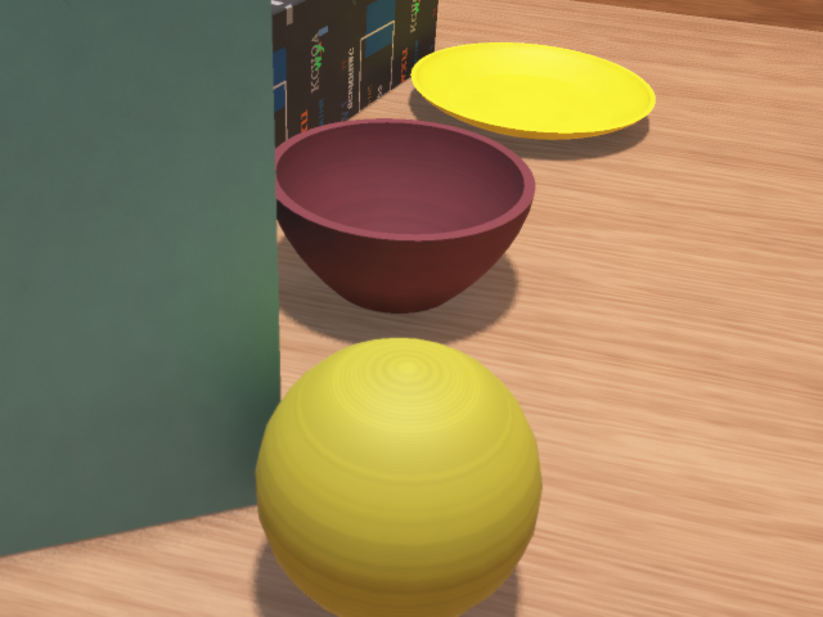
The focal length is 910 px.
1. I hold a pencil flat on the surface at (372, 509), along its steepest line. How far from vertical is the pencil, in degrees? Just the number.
33
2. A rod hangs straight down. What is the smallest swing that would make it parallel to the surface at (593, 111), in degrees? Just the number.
90
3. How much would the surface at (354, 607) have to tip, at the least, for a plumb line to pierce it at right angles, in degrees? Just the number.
77
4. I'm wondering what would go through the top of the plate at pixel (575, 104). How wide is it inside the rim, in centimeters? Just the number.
12.5
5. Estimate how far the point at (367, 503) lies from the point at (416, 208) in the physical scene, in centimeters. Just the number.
20.2
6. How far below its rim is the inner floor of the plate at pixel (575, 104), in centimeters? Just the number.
1.2
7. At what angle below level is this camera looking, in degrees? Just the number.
34
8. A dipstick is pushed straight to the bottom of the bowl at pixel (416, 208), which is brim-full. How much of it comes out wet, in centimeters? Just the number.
4.0
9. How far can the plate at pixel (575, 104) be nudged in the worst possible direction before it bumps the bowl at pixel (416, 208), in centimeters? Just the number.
8.0
